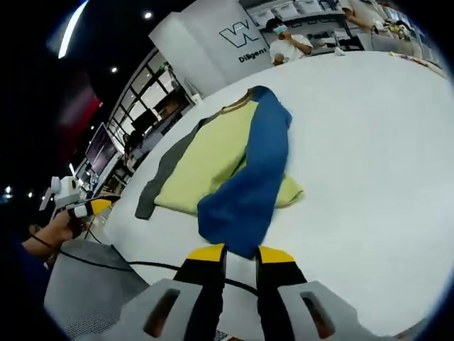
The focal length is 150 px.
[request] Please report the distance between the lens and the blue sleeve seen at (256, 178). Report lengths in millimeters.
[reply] 158
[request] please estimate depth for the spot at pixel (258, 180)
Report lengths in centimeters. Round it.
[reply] 16
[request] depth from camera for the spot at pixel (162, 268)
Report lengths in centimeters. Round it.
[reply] 16
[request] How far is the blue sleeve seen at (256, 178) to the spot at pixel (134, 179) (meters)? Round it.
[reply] 0.63
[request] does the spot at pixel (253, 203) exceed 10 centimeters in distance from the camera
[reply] Yes.
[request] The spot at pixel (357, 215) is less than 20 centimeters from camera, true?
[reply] Yes.
